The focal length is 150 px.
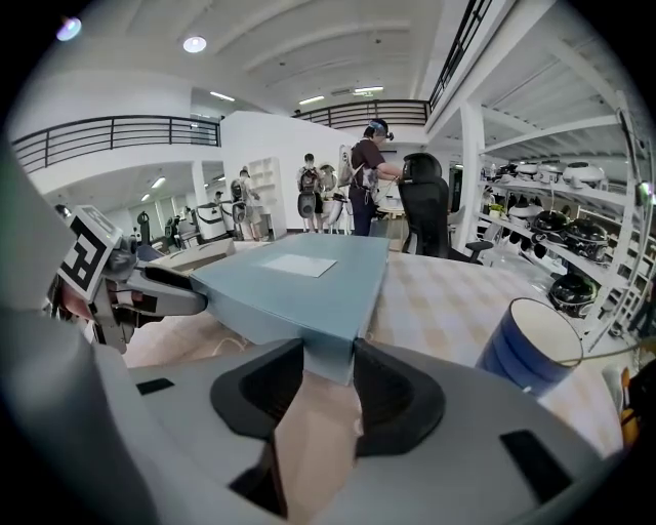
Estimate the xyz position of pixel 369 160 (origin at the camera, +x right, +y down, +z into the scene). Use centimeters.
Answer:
(35.0, -90.2, 117.9)

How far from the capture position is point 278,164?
3.16 metres

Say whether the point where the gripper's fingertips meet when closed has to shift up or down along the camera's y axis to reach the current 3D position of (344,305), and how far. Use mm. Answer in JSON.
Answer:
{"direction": "up", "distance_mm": 23}

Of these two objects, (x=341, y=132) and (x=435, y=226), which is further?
(x=341, y=132)

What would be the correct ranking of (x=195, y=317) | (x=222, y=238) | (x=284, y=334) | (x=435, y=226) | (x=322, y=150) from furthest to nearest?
(x=222, y=238)
(x=322, y=150)
(x=435, y=226)
(x=195, y=317)
(x=284, y=334)

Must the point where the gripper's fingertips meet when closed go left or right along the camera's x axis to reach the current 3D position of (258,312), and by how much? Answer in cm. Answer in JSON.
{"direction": "left", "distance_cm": 4.7}

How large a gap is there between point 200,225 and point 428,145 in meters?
6.35

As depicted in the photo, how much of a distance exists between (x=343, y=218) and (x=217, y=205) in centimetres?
312.8

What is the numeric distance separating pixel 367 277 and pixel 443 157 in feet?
20.39

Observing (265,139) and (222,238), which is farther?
(222,238)

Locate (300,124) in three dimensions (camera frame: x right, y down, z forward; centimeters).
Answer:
(-60.3, -298.1, 262.1)

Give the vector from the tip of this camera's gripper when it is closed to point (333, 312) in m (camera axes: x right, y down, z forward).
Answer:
(0.010, -0.019, 0.000)

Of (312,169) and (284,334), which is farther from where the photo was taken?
(312,169)

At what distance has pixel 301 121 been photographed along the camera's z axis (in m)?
2.58

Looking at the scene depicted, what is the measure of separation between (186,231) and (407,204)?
4.33 m

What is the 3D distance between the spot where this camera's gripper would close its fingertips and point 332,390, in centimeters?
7.0

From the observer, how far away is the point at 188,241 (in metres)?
3.26

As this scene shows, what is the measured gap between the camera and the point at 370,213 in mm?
1434

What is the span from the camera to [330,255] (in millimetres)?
183

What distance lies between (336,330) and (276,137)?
4.20 metres

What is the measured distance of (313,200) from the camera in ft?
7.91

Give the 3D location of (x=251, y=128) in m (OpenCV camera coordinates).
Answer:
(-1.906, -3.340, 2.856)

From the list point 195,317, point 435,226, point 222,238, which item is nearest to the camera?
point 195,317

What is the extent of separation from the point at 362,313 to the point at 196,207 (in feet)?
14.52

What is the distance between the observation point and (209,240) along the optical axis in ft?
10.38

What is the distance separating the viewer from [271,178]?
3247 millimetres

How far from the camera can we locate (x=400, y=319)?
20.1 cm
